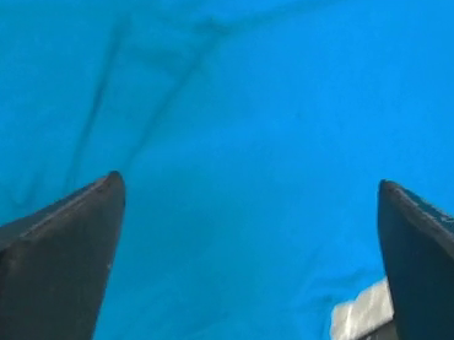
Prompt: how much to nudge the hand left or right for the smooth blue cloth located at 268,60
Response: 0.003 m to the right

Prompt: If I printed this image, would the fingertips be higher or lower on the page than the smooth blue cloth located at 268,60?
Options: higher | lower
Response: lower

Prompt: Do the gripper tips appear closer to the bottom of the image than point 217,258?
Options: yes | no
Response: no

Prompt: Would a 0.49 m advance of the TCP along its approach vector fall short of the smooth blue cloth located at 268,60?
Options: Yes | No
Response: No

